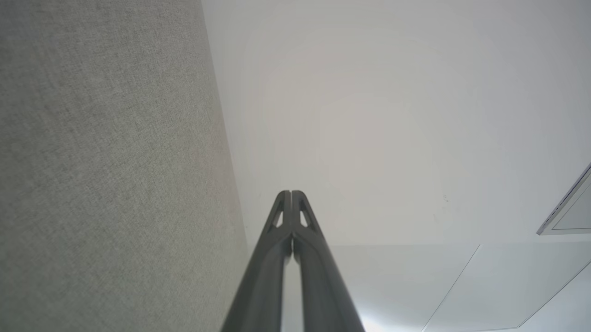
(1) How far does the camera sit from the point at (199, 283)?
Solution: 288mm
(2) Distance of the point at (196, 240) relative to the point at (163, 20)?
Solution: 250mm
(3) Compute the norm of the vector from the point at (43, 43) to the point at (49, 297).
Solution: 148mm
